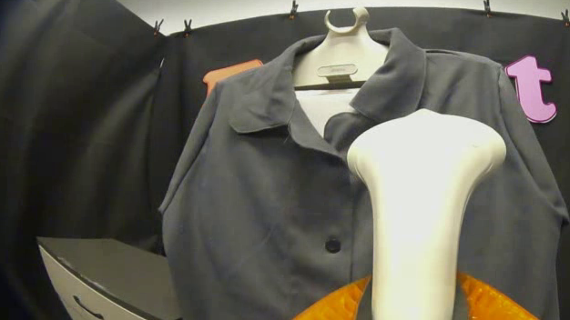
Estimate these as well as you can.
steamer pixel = 415,223
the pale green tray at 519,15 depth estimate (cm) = Not in this picture
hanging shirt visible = Yes
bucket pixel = Bucket not found
